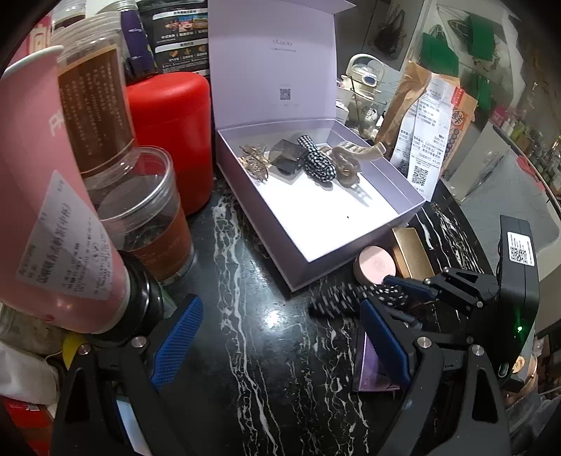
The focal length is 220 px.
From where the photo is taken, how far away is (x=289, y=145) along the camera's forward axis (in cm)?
29.6

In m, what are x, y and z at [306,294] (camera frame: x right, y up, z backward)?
(0.028, -0.059, -0.215)

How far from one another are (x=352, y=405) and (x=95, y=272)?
0.745 feet

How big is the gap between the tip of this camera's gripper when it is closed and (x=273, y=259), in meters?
0.099

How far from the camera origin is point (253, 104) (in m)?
0.265

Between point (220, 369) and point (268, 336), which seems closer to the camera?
point (220, 369)

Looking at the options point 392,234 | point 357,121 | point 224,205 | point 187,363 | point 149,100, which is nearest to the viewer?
point 149,100

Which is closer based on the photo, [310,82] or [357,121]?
[310,82]

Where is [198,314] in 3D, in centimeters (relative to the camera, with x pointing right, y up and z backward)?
(-4.4, -4.1, -10.5)

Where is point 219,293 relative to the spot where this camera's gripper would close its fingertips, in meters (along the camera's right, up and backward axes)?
(-0.059, -0.020, -0.070)

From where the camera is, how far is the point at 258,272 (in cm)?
22.1

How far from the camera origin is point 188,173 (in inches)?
7.73

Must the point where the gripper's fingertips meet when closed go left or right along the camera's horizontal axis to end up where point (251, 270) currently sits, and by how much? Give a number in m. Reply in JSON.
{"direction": "left", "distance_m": 0.029}

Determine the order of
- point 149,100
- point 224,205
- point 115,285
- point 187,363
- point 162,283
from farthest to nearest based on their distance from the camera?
point 224,205
point 162,283
point 187,363
point 149,100
point 115,285

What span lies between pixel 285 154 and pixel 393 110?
0.262 metres

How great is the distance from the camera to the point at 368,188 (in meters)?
0.330

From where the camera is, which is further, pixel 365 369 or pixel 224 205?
pixel 224 205

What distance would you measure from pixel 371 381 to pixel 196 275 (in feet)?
0.660

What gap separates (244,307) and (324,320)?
0.262ft

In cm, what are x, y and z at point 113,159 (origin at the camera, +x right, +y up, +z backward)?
(-11.0, 5.2, -10.4)

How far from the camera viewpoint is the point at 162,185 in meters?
0.124

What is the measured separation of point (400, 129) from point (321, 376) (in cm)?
39.0

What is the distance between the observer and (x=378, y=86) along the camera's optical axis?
15.95 inches

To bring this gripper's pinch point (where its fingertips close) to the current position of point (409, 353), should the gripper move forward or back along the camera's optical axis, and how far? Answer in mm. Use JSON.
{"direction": "back", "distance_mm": 69}

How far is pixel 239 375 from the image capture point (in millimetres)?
159

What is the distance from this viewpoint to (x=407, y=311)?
201mm

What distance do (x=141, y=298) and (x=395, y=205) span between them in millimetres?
347
